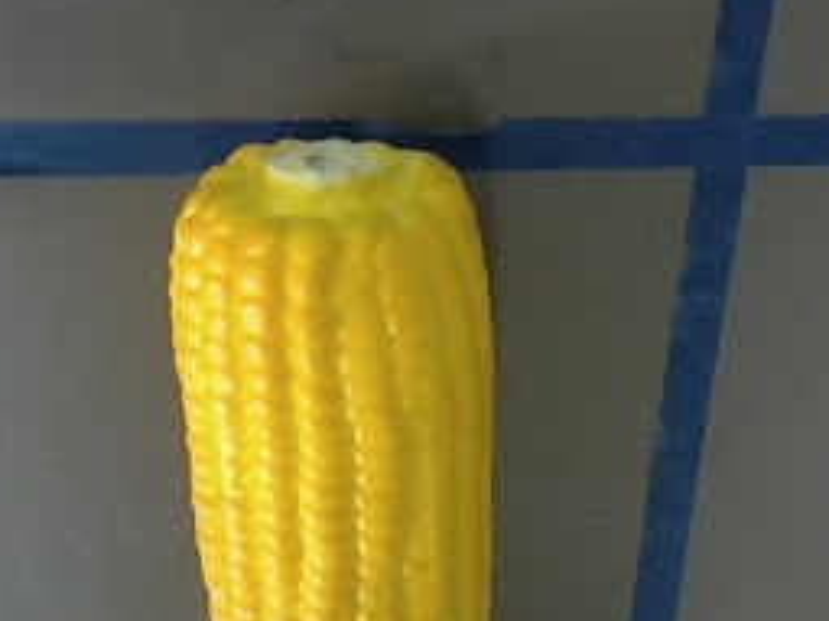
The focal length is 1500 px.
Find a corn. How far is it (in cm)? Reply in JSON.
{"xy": [333, 323], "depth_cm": 22.1}
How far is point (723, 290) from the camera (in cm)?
28.0
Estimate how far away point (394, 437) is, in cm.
22.8
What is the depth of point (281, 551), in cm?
23.6
